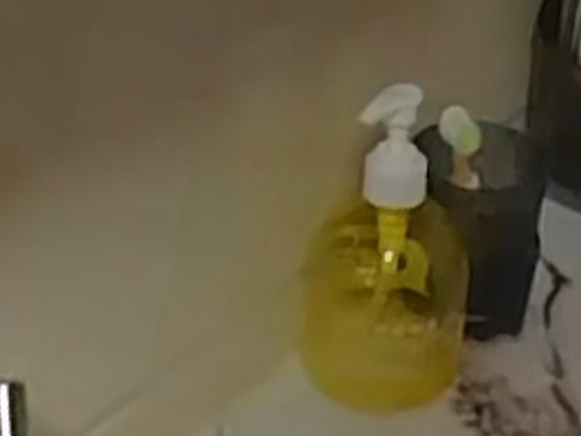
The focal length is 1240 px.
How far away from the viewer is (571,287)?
74.0 cm

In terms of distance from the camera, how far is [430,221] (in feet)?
2.09

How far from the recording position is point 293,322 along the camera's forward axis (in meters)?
0.67

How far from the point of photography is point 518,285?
668 millimetres

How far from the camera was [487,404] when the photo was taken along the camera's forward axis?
0.65m

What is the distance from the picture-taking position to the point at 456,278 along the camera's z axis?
2.145 ft

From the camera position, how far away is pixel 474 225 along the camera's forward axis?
0.65 m

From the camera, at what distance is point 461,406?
0.65 meters

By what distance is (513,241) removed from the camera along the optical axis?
65.4 centimetres

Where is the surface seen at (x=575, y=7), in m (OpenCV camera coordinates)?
(0.170, -0.126, 0.722)
